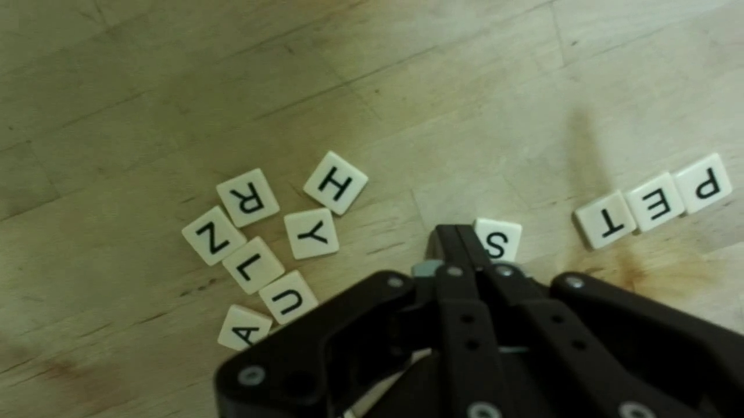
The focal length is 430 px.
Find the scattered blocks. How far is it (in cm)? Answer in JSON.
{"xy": [312, 234], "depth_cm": 16.8}
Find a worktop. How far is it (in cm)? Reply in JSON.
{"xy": [407, 82], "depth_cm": 15.8}
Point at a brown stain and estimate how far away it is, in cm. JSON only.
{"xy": [668, 275], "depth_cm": 18.0}
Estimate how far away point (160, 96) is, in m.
0.158
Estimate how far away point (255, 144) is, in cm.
16.3
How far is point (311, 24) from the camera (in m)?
0.152
